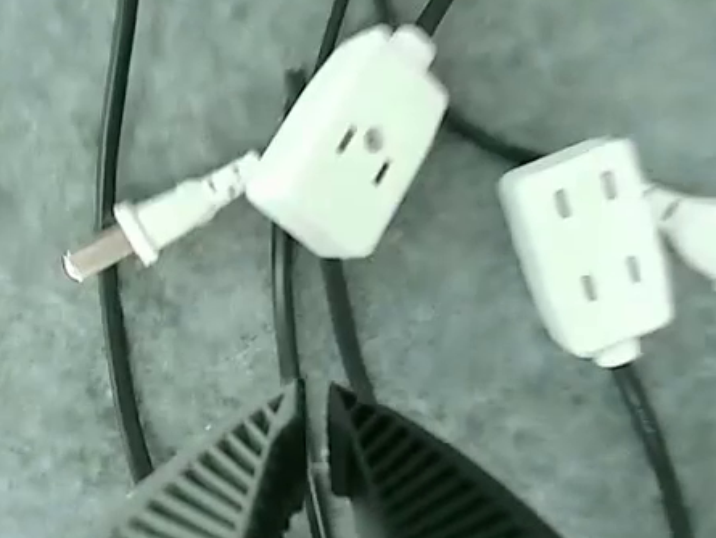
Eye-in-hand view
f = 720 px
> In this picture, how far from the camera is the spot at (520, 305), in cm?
It's about 19.8 cm away.
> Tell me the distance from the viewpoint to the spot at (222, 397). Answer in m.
The spot at (222, 397) sits about 0.196 m away.
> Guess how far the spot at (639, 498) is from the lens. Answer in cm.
I'd say 19.7 cm.
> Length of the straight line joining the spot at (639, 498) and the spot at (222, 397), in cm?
Looks like 11.7 cm.
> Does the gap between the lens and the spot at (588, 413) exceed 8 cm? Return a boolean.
True
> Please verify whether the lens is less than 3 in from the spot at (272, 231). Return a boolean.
False
